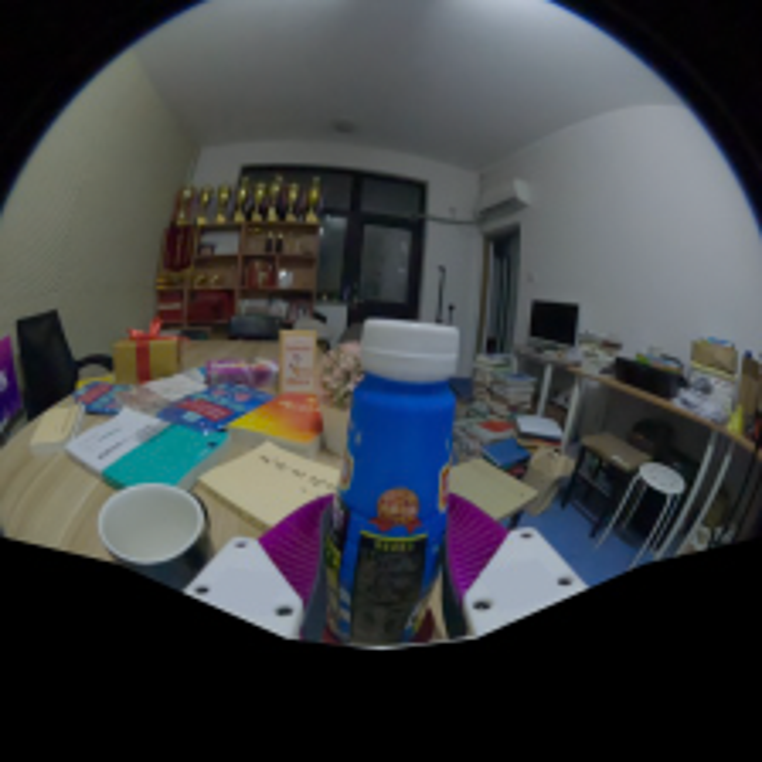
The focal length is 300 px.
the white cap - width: 19 millimeters
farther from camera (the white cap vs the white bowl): the white bowl
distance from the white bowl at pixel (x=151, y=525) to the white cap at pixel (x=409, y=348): 196 millimeters
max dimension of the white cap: 32 millimeters
